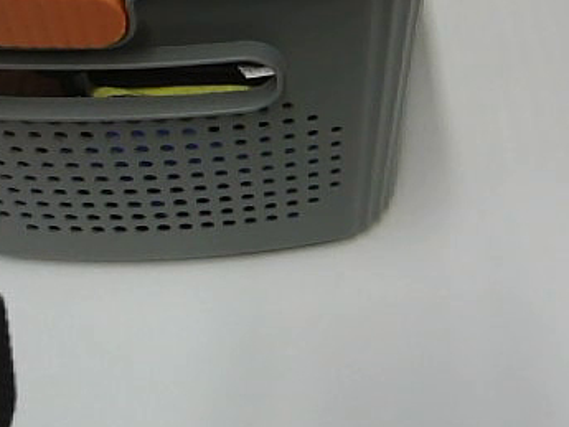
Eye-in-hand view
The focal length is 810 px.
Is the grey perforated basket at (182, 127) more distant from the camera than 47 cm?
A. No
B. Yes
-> A. No
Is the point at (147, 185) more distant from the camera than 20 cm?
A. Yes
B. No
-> A. Yes
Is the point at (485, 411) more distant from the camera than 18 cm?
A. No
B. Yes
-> B. Yes
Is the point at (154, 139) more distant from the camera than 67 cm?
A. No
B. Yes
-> A. No
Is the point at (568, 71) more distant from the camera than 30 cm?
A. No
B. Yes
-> B. Yes
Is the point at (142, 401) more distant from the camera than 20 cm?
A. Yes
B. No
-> A. Yes
